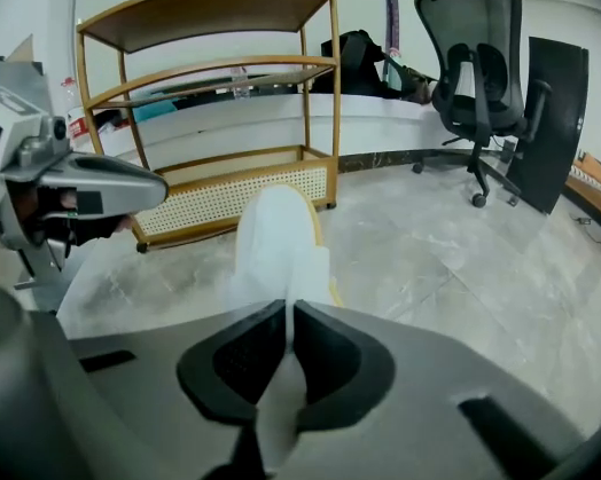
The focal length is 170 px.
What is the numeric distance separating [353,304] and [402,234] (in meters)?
0.302

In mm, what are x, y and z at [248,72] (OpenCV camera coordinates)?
(-236, -770, 555)

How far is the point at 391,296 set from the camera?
37.0 centimetres

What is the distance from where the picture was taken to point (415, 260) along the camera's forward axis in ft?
1.435

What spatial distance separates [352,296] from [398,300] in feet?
0.348

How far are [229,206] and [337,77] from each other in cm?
47.9

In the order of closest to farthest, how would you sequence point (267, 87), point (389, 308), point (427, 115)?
1. point (389, 308)
2. point (267, 87)
3. point (427, 115)

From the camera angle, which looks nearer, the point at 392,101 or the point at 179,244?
the point at 179,244

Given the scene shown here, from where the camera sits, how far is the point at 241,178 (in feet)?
1.382

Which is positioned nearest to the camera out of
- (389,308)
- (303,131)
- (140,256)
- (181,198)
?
(389,308)

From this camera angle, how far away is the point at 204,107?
18.05 inches

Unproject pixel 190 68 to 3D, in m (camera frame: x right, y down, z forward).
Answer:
(-0.228, -0.353, 0.212)

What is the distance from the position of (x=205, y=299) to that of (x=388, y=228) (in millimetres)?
568

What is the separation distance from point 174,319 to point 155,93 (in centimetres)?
89.4

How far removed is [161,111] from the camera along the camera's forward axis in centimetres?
40.9

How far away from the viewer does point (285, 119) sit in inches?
23.66

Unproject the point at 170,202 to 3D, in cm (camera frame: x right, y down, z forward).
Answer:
(-35.4, -9.5, 38.8)

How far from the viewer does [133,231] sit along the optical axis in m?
0.401

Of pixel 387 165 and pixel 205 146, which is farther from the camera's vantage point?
pixel 387 165

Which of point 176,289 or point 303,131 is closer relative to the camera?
point 176,289

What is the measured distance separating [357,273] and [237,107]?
27.16 inches

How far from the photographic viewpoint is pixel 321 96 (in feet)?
1.874

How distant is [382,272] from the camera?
0.420m
